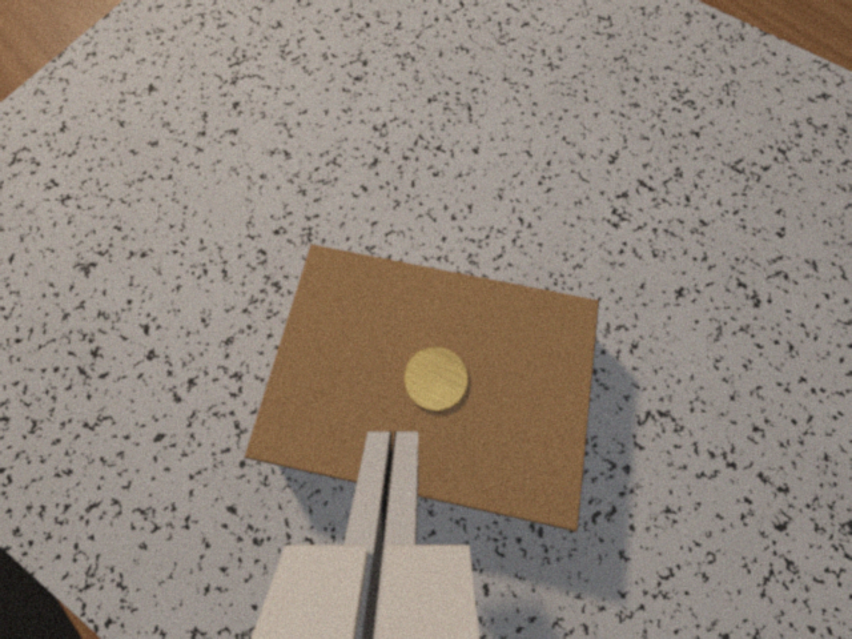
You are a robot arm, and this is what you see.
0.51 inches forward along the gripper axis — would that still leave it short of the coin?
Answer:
Yes
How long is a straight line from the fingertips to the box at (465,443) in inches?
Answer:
About 1.3 inches
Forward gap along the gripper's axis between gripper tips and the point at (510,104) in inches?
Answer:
About 5.8 inches
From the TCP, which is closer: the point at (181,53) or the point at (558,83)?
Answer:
The point at (558,83)
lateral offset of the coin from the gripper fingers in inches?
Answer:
Right by 0.5 inches
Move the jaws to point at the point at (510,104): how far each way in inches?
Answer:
Right by 2.2 inches / up by 4.4 inches
